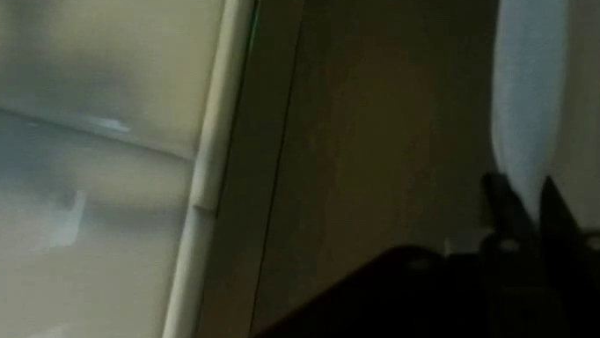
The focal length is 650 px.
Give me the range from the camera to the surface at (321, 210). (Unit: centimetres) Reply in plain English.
The range from the camera to the surface at (321, 210) is 40.0cm.
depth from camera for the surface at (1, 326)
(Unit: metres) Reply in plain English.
In this image, the depth of the surface at (1, 326) is roughly 0.211m.
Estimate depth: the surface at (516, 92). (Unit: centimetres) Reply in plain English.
From where the picture was taken, the surface at (516, 92) is about 16.0cm away.
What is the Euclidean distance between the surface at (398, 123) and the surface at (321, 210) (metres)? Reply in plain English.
A straight line from the surface at (398, 123) to the surface at (321, 210) would be 0.076m long.
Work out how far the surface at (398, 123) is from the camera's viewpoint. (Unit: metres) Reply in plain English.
In this image, the depth of the surface at (398, 123) is roughly 0.416m.
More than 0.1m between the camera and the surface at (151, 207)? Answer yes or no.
Yes
